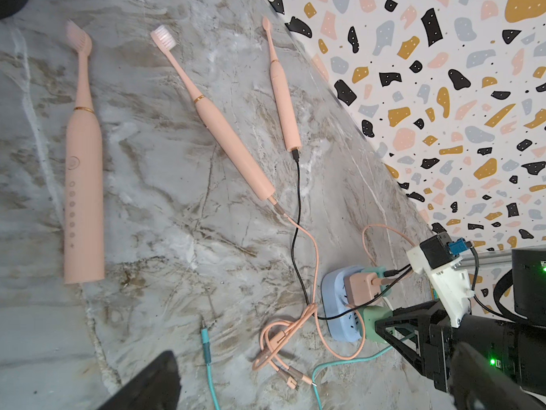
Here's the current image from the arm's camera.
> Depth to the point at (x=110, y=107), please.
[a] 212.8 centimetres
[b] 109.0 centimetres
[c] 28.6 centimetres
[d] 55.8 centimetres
[c] 28.6 centimetres
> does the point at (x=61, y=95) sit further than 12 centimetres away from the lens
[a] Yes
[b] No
[a] Yes
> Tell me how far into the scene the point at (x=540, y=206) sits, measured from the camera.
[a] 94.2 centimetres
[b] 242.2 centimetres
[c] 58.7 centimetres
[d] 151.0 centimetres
[c] 58.7 centimetres
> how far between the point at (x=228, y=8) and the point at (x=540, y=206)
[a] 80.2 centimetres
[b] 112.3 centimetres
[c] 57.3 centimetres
[a] 80.2 centimetres
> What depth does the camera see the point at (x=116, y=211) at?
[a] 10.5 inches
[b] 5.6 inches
[a] 10.5 inches
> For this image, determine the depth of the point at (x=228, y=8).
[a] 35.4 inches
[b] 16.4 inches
[b] 16.4 inches
